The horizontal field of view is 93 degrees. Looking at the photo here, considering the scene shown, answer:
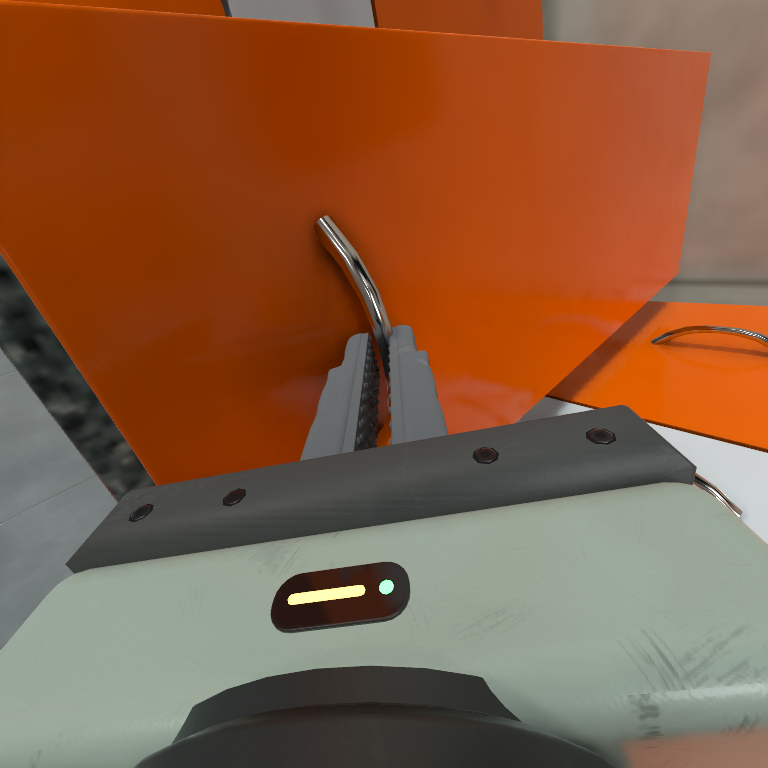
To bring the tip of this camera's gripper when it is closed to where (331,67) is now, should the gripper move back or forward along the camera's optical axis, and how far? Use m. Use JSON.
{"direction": "back", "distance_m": 0.032}

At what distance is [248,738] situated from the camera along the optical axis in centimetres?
3.1

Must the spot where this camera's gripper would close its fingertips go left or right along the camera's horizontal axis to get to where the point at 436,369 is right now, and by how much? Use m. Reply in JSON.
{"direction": "right", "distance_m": 0.035}

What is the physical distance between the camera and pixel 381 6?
1.246 feet

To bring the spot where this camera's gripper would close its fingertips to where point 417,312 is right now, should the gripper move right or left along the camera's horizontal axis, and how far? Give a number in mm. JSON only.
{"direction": "right", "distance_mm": 20}

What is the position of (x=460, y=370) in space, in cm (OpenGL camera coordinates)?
(5.4, 1.0, -25.7)

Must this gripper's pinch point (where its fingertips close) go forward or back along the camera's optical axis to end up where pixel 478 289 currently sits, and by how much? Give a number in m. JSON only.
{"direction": "forward", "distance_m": 0.065}

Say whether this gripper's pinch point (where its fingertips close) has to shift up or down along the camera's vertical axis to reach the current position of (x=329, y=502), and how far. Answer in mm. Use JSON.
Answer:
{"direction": "down", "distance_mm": 38}

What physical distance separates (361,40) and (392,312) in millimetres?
120

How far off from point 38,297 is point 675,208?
65.6 cm

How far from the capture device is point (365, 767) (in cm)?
2.8

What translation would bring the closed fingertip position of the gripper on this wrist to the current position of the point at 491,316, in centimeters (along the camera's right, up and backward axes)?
(7.9, 3.3, -8.2)

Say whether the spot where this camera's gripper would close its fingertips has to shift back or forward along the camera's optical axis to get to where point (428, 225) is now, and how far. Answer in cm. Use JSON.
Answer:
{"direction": "forward", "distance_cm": 2.2}

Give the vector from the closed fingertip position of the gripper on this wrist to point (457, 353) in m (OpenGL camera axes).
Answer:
(0.051, 0.005, -0.066)

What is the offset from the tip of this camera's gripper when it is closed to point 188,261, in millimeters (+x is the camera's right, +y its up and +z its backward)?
(-73, 29, 50)

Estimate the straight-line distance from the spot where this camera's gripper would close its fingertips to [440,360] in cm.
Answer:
6.7

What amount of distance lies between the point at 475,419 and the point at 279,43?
0.242 meters

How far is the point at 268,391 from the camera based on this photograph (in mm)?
166

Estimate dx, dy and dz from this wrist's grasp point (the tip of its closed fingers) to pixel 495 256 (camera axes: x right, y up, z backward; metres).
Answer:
(0.078, 0.073, -0.069)

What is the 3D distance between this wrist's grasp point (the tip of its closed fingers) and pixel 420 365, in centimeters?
5.5
